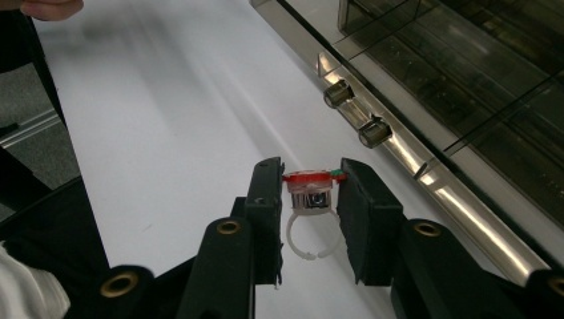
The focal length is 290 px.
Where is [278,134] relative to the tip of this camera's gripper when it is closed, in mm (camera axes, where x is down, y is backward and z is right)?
(-25, -107, -11)

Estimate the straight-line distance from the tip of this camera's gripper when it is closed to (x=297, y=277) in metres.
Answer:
0.089

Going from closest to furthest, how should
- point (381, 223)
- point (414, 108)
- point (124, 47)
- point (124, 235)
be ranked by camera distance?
1. point (381, 223)
2. point (124, 235)
3. point (414, 108)
4. point (124, 47)

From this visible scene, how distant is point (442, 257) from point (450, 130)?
0.585 feet

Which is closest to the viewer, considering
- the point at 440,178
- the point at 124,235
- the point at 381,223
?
the point at 381,223

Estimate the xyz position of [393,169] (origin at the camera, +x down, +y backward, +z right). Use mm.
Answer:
(7, -198, 76)

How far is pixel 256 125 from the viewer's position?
0.226m

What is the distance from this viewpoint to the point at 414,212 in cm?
18.4

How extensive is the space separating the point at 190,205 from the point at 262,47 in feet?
0.508

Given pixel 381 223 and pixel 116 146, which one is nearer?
pixel 381 223

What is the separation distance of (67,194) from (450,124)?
1.582 feet

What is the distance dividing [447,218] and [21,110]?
153.9 centimetres

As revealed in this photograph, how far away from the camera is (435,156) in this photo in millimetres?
102

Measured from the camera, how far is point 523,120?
0.157 meters

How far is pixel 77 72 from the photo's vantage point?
271 mm

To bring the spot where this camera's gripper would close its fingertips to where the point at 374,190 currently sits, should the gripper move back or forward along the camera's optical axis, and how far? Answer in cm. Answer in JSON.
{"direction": "back", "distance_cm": 3.8}

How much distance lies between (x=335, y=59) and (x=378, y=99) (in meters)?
0.027

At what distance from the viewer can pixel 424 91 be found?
0.207 meters

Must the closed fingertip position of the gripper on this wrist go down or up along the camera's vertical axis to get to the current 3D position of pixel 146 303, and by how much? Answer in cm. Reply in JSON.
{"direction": "down", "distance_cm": 2.0}

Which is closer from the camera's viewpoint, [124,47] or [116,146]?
[116,146]

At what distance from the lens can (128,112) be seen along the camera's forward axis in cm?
24.4

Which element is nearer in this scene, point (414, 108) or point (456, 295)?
point (456, 295)

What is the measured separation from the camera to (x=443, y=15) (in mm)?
165

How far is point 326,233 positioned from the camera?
18.4 centimetres

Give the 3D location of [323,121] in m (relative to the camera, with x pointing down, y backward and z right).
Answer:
(-0.029, -0.221, 0.032)

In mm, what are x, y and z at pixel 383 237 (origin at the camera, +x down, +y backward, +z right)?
(19, -69, 24)

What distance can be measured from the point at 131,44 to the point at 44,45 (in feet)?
0.307
